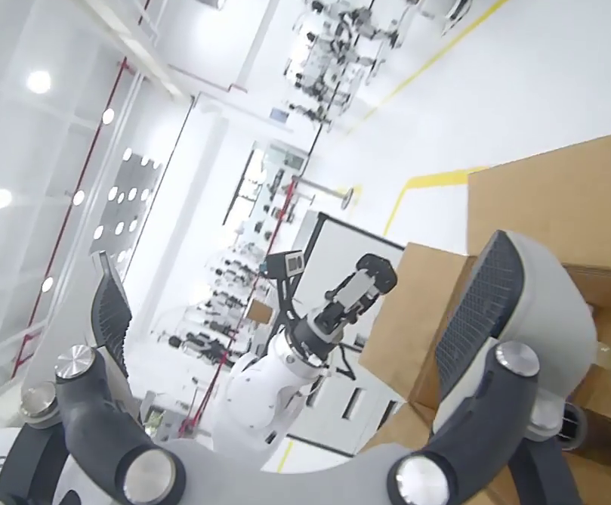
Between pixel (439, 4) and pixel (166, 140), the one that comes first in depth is pixel (439, 4).
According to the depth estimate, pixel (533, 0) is 211 cm from the camera.
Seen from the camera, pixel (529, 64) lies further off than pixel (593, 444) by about 154 cm.
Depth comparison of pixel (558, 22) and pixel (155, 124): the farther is pixel (155, 124).
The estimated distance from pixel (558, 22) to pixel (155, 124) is 597 cm.
